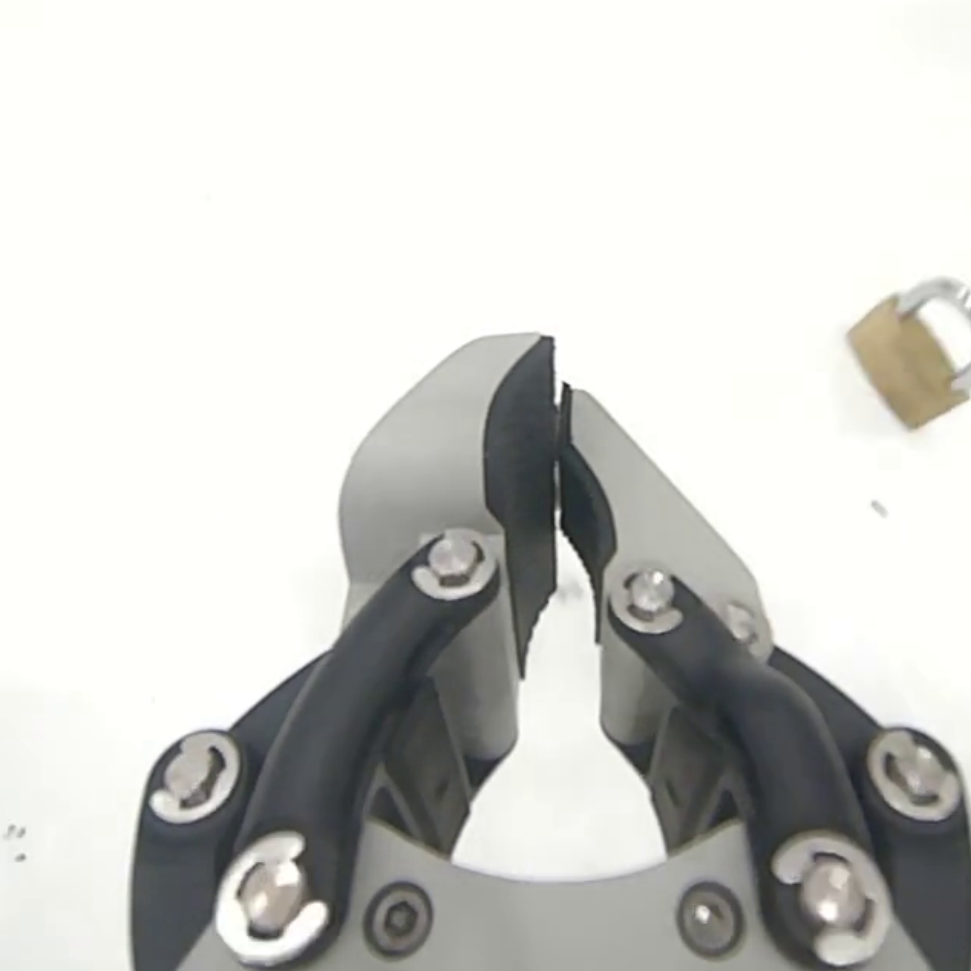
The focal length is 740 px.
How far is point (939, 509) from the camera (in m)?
0.269
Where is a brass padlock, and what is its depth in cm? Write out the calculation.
Location: (901, 354)
Endpoints: (901, 294), (962, 401)
Span in the image = sqrt((962 - 901)^2 + (401 - 294)^2) = 123 px
Real span: about 4.2 cm
Depth = focal length * real span / span in the image = 740 * 4.2 / 123 = 25.3 cm
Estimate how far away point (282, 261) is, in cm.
28.2
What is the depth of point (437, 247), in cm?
28.7
